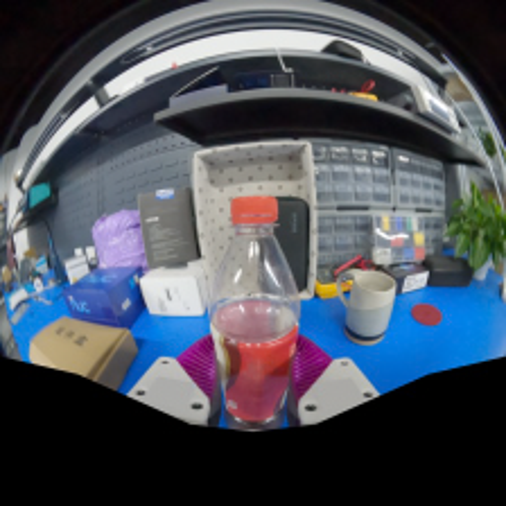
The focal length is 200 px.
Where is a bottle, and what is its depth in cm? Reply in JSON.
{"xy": [256, 303], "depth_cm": 8.9}
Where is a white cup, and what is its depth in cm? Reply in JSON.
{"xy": [369, 306], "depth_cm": 24.5}
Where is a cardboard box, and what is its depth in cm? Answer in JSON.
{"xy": [107, 362], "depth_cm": 18.7}
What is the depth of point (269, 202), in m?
0.09
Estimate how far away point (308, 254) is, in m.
0.42
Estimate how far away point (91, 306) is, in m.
0.30
